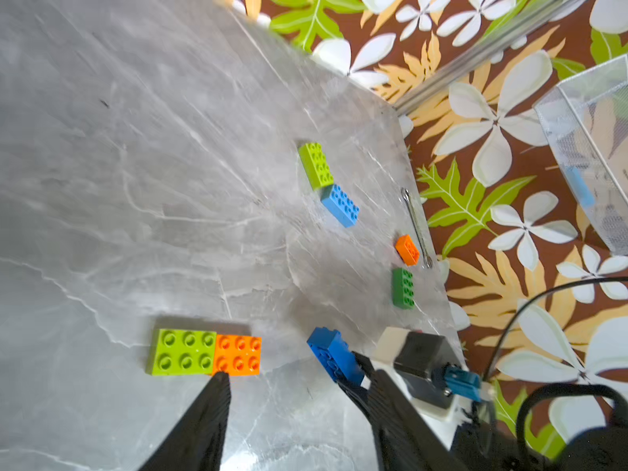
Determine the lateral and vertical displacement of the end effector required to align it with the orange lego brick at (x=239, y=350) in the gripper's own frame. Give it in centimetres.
5.6 centimetres to the left, then 11.3 centimetres down
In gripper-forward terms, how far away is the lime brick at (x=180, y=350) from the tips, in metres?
approx. 0.092 metres
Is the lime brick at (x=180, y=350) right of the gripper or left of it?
left
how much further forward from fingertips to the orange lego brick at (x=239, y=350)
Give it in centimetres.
approx. 11.4 centimetres
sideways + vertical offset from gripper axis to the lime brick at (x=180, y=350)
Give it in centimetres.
9.6 centimetres to the left, then 8.8 centimetres down
